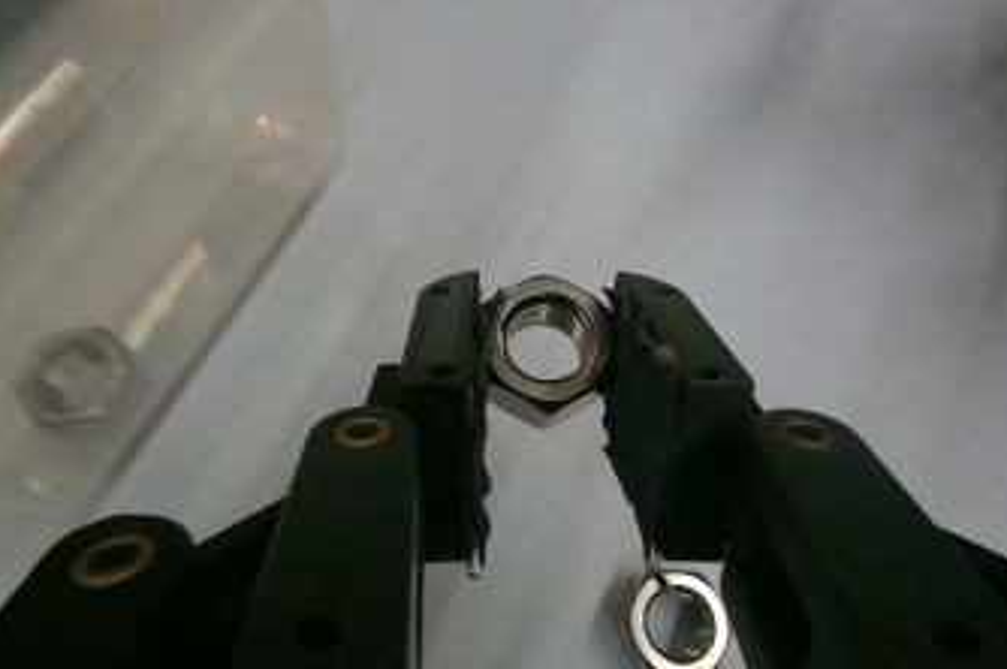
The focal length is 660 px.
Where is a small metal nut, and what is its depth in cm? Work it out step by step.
Location: (541, 302)
Edge pixels: (550, 278), (550, 423)
Apparent size = 423 - 278 = 145 px
Real size: about 2.0 cm
Distance = focal length * real size / apparent size = 660 * 2.0 / 145 = 9.1 cm
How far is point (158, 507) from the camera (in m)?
0.15
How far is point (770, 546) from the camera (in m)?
0.07
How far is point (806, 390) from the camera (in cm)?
17.0
